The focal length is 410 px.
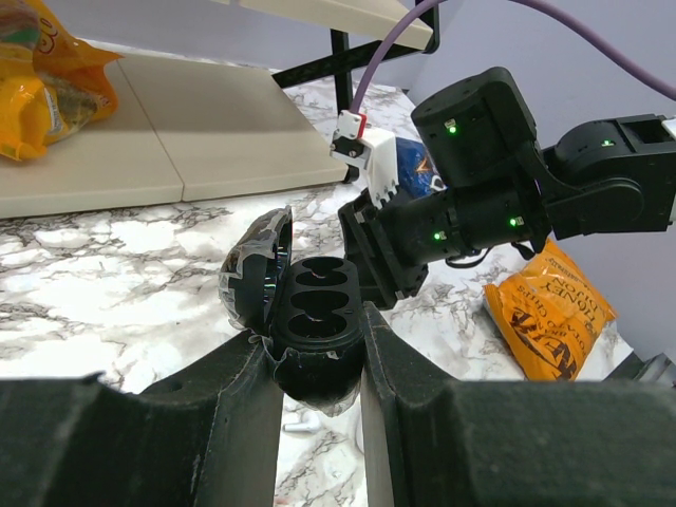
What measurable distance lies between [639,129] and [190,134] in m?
0.436

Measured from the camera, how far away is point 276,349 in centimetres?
9.9

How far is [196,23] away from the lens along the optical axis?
60.7cm

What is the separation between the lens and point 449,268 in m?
0.589

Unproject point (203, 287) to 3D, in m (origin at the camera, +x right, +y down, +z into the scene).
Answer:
(-0.131, 0.028, 0.393)

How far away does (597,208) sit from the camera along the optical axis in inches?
10.29

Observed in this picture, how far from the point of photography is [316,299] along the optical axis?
0.396ft

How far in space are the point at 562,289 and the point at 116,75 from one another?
67.0 centimetres

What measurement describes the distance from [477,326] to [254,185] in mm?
334

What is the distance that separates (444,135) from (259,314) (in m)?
0.226

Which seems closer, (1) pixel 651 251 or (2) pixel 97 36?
(2) pixel 97 36

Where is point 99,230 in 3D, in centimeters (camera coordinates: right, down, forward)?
(-22.4, -2.6, 38.1)

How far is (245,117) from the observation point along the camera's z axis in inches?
21.81

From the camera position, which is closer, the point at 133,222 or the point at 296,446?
the point at 296,446

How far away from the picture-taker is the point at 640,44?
2.107 feet

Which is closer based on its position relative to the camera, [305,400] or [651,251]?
[305,400]

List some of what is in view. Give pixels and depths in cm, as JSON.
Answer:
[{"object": "case", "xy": [312, 318], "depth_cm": 10.6}]

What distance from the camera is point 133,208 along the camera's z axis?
41.3cm
